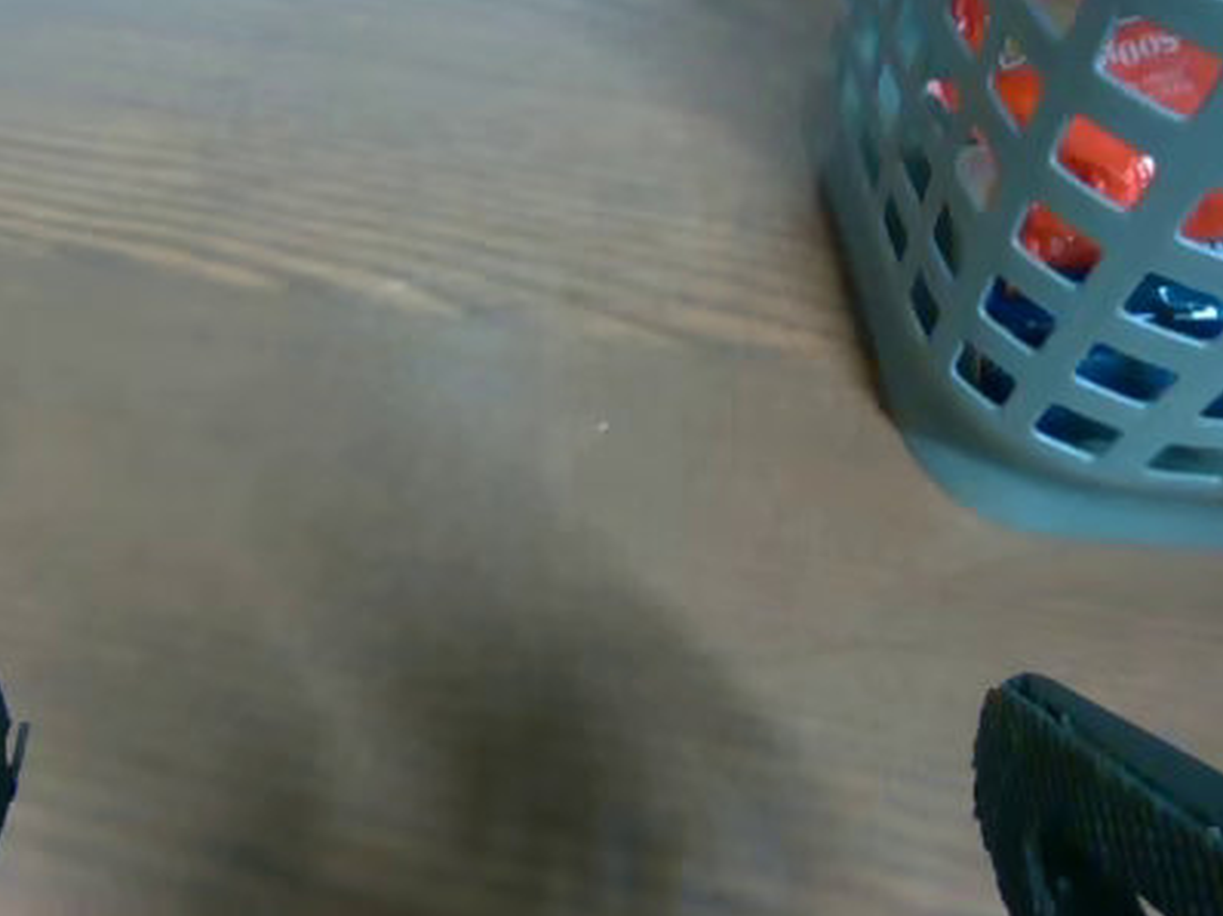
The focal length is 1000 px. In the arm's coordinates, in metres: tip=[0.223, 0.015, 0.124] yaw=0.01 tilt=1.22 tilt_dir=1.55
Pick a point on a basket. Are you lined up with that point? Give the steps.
Basket: pixel (1178, 219)
Going straight down, the gripper lands: below the picture
Gap right in the picture ~ 0.136 m
Gap up in the picture ~ 0.116 m
Picture right, in the arm's axes = (cos(yaw), sin(yaw)) = (cos(0.01), sin(0.01)) = (1.000, 0.010)
Picture up, in the arm's axes = (-sin(yaw), cos(yaw)) = (-0.010, 1.000)
Move = gap right * picture right + gap up * picture up = 0.136 * (1.000, 0.010) + 0.116 * (-0.010, 1.000) = (0.135, 0.117) m
Target = tip + move = (0.223, 0.015) + (0.135, 0.117) = (0.358, 0.132) m
Distance to move = sqrt(0.135**2 + 0.117**2) = 0.179 m
Lined up (within 0.02 m)? 0.179 >= 0.02, so no
